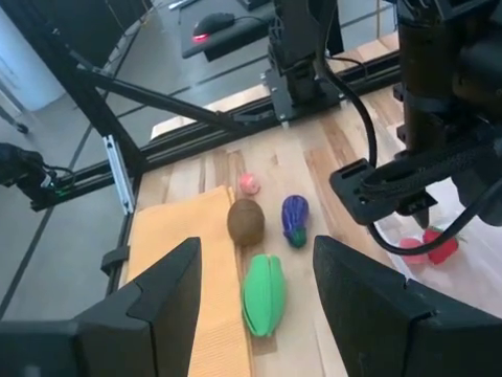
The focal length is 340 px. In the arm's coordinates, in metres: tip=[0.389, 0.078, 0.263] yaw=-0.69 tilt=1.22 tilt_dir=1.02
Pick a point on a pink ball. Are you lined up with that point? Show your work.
Pink ball: at (249, 183)
Going straight down, the gripper lands: below the picture
Offset right in the picture ≈ -0.070 m
Offset up in the picture ≈ 0.330 m
Picture right, in the arm's axes = (cos(yaw), sin(yaw)) = (cos(-0.69), sin(-0.69)) = (0.771, -0.637)
Picture up, in the arm's axes = (-sin(yaw), cos(yaw)) = (0.637, 0.771)
Move = offset right * picture right + offset up * picture up = -0.070 * (0.771, -0.637) + 0.330 * (0.637, 0.771) = (0.156, 0.299) m
Target = tip + move = (0.389, 0.078) + (0.156, 0.299) = (0.545, 0.377) m
Length of the move = sqrt(0.156^2 + 0.299^2) = 0.337 m
Lined up (within 0.02 m)? 0.337 >= 0.02, so no
